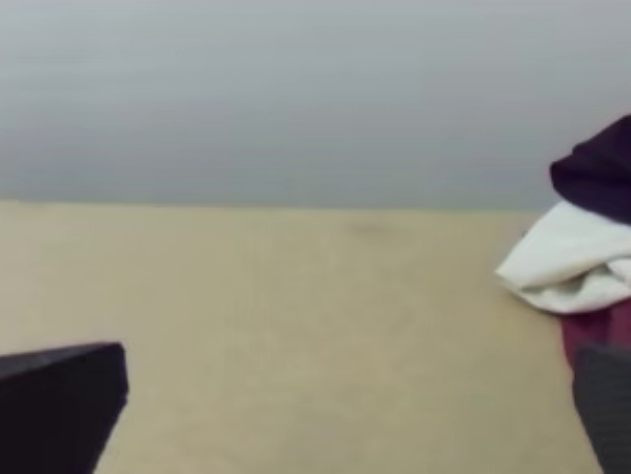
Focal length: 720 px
The camera depth at the surface at (x=254, y=277) is 0.47 meters.
The actual distance between the surface at (x=340, y=181) and the surface at (x=254, y=277) is close to 0.25 meters.
Measured from the camera, the farther of the surface at (x=340, y=181) and the surface at (x=183, y=451) is the surface at (x=340, y=181).
